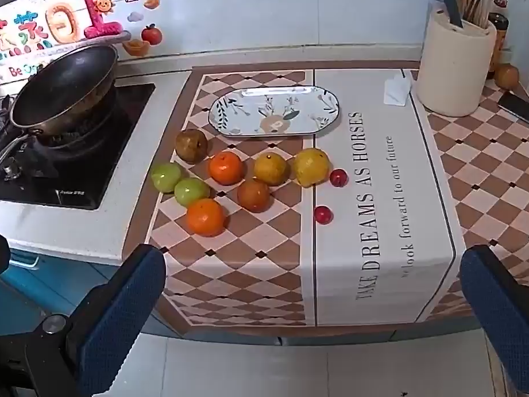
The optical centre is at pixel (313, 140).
x, y, z in millimetres of the black wok relative to the camera (x right, y down, z forward)? Answer: (-615, -160, 755)
